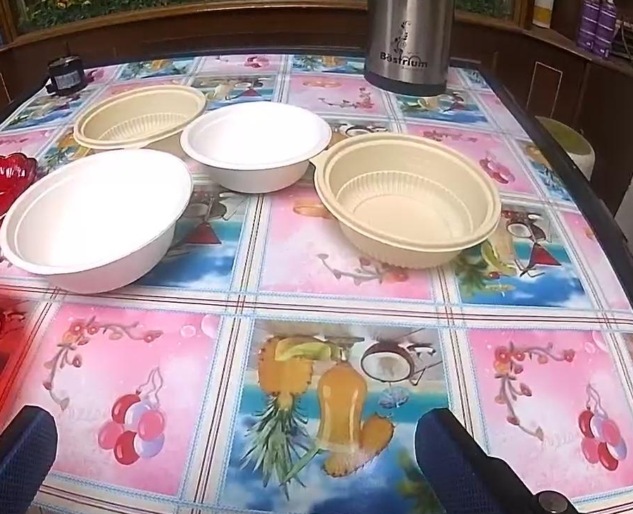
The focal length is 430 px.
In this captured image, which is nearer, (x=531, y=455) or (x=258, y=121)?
(x=531, y=455)

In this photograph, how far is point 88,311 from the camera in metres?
0.276

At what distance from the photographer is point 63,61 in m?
0.573

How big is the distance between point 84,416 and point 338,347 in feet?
0.532

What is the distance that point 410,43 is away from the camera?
0.535 meters

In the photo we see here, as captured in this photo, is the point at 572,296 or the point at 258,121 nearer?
the point at 572,296

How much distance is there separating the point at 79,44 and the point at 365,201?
136.7 centimetres

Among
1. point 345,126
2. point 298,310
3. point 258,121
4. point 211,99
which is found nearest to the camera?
point 298,310

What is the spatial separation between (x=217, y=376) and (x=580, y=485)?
0.235 meters

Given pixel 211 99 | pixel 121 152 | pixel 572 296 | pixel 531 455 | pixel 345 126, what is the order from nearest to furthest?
pixel 531 455 < pixel 572 296 < pixel 121 152 < pixel 345 126 < pixel 211 99

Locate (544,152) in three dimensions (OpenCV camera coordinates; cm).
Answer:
(29.5, -13.3, 48.8)

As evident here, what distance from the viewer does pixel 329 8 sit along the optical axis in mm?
1190

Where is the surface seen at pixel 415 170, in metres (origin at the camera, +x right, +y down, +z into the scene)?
(0.091, -0.078, 0.382)

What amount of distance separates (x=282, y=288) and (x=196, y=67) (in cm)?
49.9

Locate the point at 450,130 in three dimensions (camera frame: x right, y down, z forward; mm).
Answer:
(169, -154, 504)

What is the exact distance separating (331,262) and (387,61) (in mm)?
377

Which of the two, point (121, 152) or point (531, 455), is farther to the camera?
point (121, 152)

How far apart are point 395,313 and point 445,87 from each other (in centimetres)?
44.8

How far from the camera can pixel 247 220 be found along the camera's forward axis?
1.173ft

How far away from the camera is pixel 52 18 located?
3.813 ft

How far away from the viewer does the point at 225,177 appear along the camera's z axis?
0.351 metres

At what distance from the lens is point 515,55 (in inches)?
49.68

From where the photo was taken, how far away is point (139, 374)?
24.3 cm
